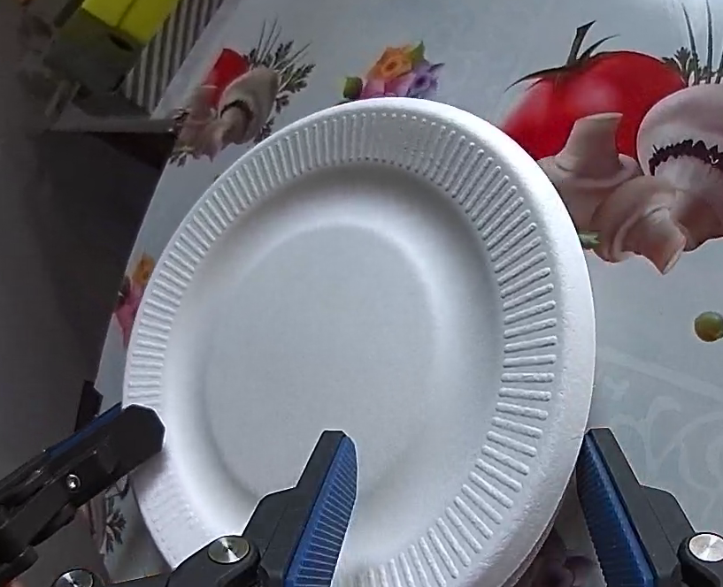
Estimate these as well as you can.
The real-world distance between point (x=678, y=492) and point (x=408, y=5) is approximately nine inches.
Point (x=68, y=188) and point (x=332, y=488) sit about forty-two inches from each other.
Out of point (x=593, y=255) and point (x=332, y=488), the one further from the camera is point (x=593, y=255).
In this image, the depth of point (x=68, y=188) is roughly thirty-eight inches.
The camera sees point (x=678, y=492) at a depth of four inches.
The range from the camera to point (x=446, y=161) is six inches.
